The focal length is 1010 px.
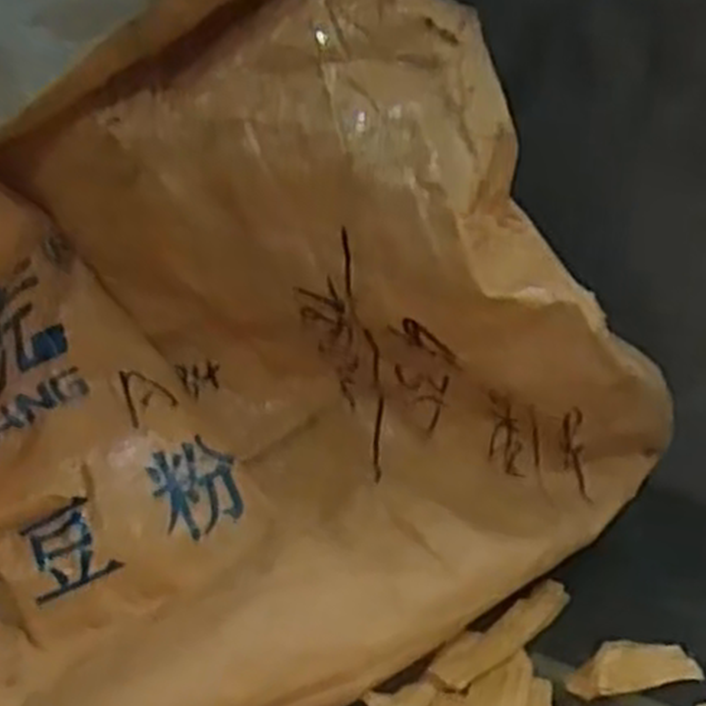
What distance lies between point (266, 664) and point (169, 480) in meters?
0.116

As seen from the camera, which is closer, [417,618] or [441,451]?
[417,618]

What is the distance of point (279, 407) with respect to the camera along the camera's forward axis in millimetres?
545

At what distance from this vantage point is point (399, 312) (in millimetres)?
469

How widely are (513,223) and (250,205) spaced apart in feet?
0.393

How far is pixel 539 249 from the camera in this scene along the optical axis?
1.557 feet

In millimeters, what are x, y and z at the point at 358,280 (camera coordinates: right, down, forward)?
(2, -31, 468)

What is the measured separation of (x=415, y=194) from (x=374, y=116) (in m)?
0.039

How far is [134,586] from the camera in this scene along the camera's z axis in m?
0.474

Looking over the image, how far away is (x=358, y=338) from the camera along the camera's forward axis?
0.505 metres

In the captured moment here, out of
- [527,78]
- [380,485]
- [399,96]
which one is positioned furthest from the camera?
[527,78]

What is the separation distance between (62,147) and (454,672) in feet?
1.018

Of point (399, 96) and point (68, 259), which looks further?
point (68, 259)

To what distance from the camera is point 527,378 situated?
48.3cm

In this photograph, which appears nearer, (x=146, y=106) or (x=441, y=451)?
(x=146, y=106)

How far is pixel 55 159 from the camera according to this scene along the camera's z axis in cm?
50.0

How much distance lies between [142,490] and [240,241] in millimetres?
126

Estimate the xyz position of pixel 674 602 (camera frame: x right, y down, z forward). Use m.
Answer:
(0.167, 0.130, 0.522)

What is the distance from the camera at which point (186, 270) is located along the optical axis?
504mm

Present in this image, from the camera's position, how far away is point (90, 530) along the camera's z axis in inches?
18.42

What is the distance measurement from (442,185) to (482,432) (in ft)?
0.466

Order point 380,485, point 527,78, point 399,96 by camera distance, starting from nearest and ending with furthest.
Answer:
point 399,96 → point 380,485 → point 527,78

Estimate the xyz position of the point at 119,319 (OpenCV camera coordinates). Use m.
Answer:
(-0.121, -0.016, 0.526)
